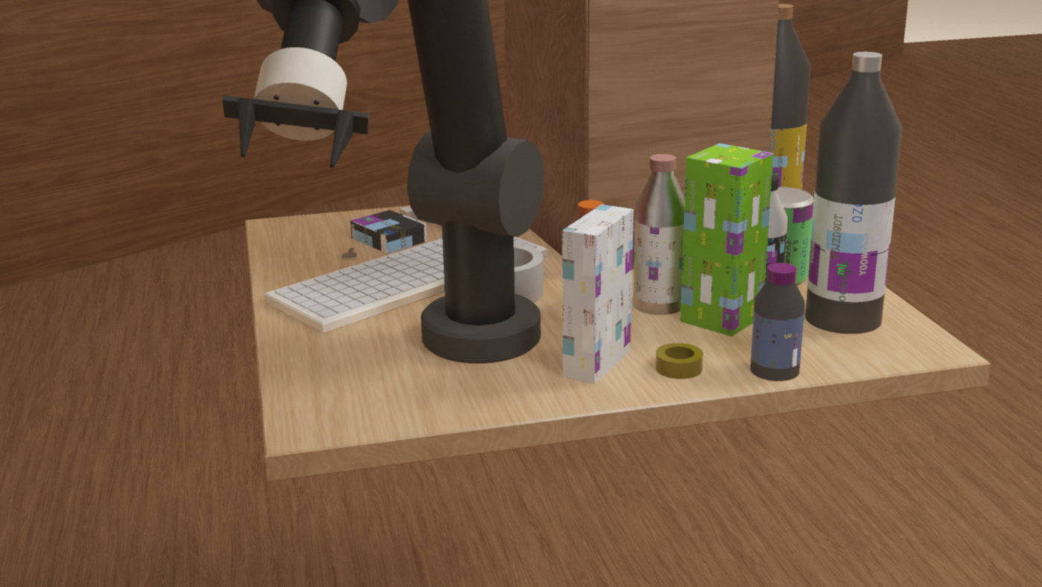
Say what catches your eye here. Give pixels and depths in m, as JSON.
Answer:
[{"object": "box", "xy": [597, 292], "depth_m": 1.251}]

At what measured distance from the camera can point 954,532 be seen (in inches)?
90.28

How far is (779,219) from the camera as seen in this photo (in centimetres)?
141.1

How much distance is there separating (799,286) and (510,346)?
0.415m

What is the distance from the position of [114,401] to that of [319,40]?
78.36 inches

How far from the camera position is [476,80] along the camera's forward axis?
122.2 cm

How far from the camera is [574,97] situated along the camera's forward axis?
1518mm

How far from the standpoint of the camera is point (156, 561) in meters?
2.249

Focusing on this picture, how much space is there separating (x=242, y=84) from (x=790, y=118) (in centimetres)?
257.1

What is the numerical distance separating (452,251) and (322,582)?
3.477 feet

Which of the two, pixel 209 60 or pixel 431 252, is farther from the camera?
pixel 209 60

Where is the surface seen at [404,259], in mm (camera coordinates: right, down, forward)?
(-152, -44, 1591)

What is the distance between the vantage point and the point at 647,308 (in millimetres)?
1454

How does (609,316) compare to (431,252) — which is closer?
(609,316)

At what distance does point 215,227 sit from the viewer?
3921 mm

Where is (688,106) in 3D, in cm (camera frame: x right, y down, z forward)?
(21.1, -23.5, 153.5)

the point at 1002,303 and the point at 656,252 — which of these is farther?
the point at 1002,303

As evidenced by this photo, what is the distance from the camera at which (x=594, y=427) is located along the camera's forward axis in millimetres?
1234
